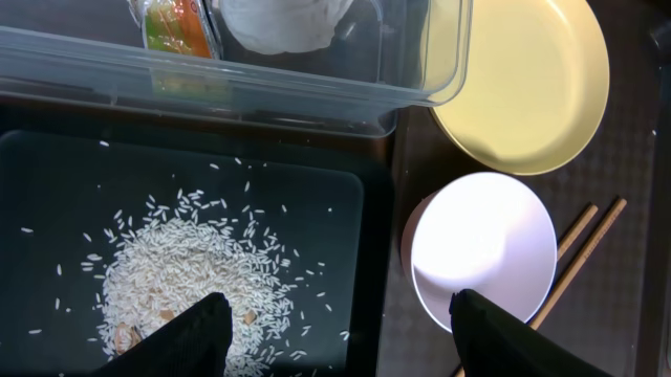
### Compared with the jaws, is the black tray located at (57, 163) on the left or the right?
Should be left.

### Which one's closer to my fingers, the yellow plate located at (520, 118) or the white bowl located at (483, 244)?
The white bowl, it's closer.

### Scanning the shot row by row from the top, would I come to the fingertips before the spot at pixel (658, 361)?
Yes.

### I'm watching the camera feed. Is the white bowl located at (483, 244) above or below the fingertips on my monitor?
The white bowl located at (483, 244) appears above the fingertips in the image.

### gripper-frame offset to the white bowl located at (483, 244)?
It's 12.4 centimetres to the right, 9.7 centimetres down and 16.8 centimetres forward.

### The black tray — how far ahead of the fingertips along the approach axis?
13.4 centimetres along the approach axis.

